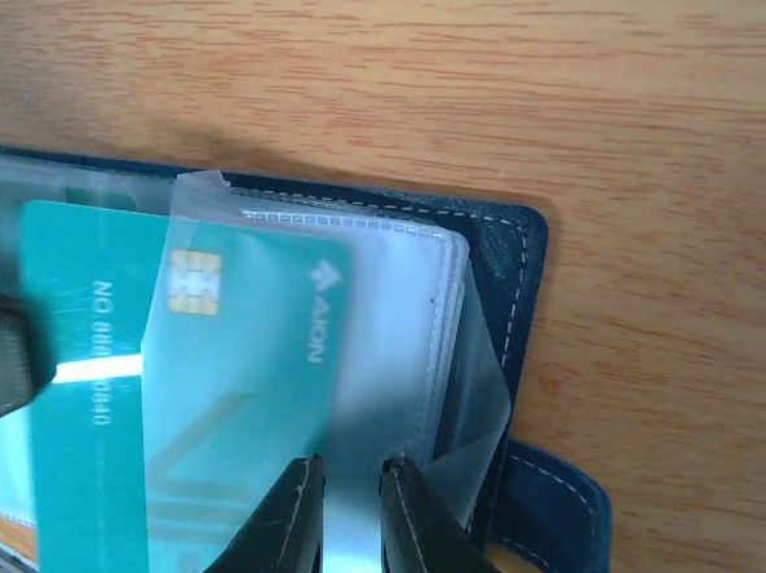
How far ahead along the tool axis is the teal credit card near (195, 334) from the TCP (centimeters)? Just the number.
1
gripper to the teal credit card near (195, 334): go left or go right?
left
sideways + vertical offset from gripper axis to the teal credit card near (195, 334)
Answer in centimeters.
left: 3; up: 3
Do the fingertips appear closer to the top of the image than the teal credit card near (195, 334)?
no
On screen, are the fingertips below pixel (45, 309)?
yes
